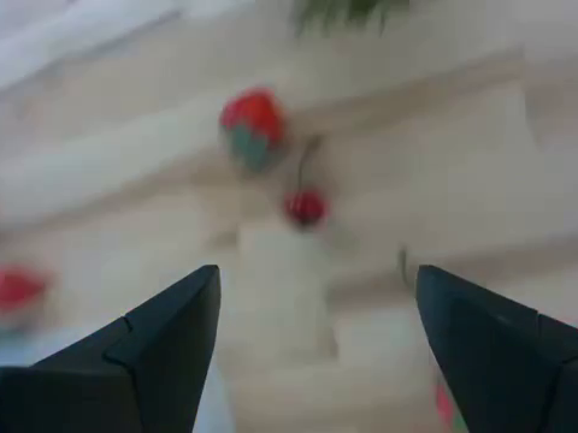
Depth reading at the spot at pixel (x=257, y=374) (cm)? Round it. 24
Depth reading at the spot at pixel (x=53, y=257) (cm)? Round it. 29
Depth reading at the spot at pixel (x=40, y=181) (cm)? Round it. 29
Depth reading at the spot at pixel (x=389, y=123) (cm)? Round it. 23
Depth reading at the spot at pixel (x=161, y=344) (cm)? Round it. 7
Depth reading at the spot at pixel (x=41, y=153) (cm)? Round it. 29
